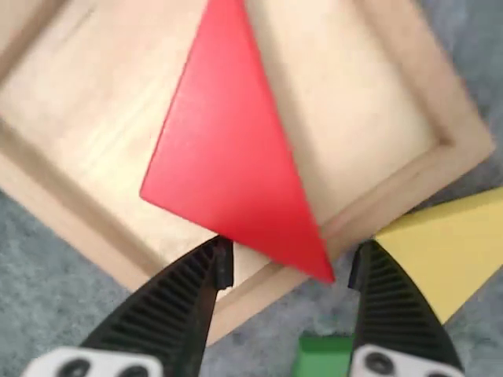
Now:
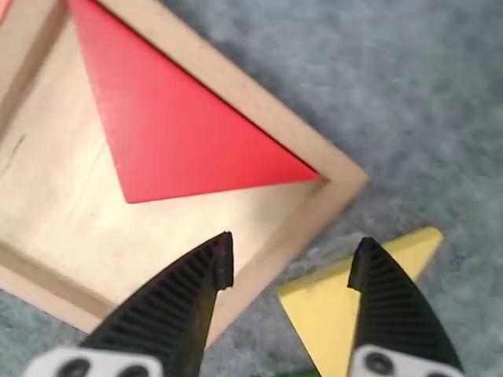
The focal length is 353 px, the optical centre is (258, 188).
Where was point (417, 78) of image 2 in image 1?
out of view
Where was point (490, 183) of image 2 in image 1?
out of view
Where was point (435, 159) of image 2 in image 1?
out of view
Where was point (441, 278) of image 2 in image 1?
out of view
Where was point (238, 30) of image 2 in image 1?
out of view
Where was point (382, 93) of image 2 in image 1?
out of view
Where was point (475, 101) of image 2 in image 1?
out of view
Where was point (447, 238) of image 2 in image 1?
out of view
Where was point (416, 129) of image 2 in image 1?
out of view
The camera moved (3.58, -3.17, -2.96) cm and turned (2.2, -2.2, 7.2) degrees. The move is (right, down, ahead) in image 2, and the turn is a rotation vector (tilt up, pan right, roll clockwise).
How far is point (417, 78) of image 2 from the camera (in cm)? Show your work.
In image 1: out of view, so can't triangulate
Depth by eye: about 12.2 cm
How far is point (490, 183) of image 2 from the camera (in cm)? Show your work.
In image 1: out of view, so can't triangulate
Depth by eye: about 13.7 cm
